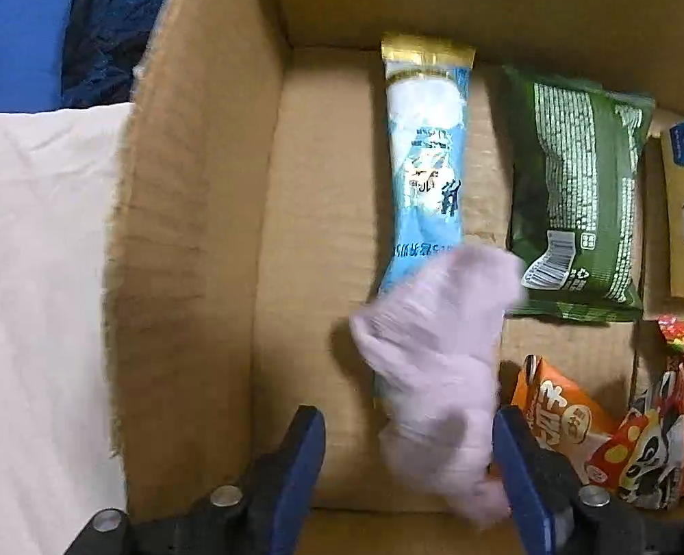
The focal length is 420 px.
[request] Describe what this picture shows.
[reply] A gripper reaches into an open cardboard box that holds several snack-like packets and a blurred, soft cloth item.
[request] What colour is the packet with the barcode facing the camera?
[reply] The packet with the barcode is dark green.
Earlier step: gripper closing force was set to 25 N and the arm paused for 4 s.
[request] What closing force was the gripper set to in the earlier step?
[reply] 25 N
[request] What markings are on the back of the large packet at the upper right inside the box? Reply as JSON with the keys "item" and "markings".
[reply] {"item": "large packet", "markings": ["small white printed text", "barcode"]}
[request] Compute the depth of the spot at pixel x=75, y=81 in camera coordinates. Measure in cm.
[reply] 48.2 cm.
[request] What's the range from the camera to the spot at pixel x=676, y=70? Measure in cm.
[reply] 13.9 cm.
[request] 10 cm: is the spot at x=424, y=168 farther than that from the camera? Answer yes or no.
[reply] Yes.
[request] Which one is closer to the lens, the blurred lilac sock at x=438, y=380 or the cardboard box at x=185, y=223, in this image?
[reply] The cardboard box.
